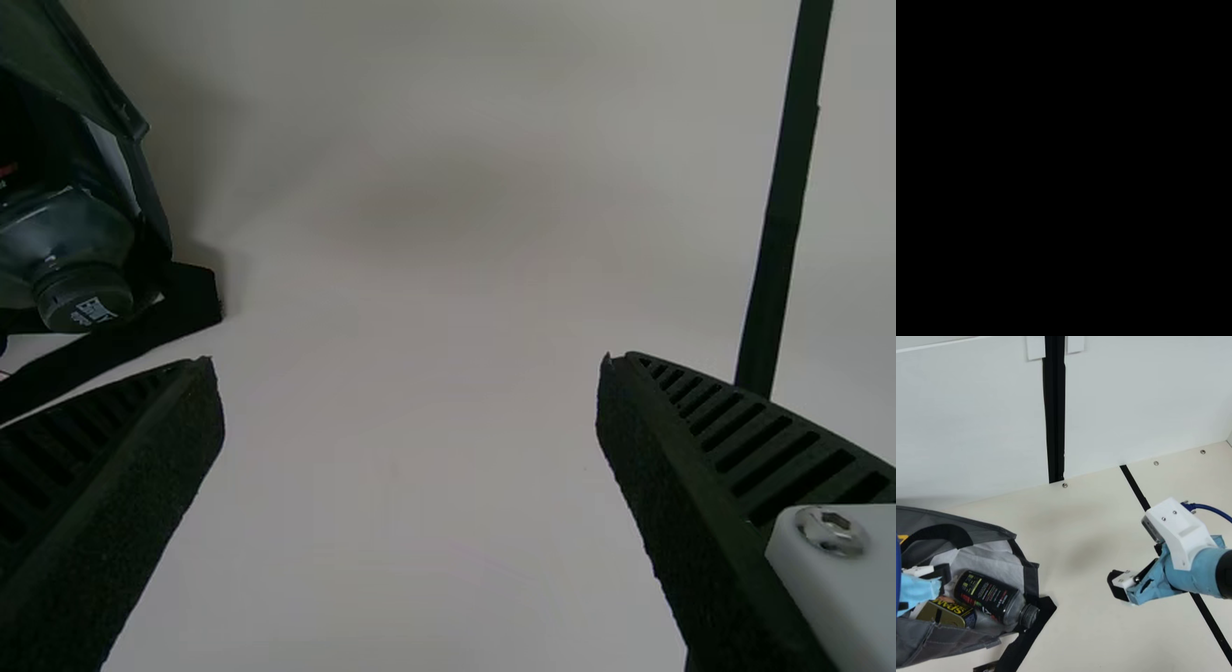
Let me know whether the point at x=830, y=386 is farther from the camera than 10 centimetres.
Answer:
Yep.
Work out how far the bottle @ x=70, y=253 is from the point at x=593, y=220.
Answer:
Best guess: 27.0 centimetres.
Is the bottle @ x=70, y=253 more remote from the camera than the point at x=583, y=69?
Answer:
Nope.
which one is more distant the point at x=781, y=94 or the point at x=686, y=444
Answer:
That would be the point at x=781, y=94.
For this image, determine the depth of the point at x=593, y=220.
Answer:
30.5 centimetres from the camera.
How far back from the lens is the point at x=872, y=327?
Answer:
Looks like 28.8 centimetres.
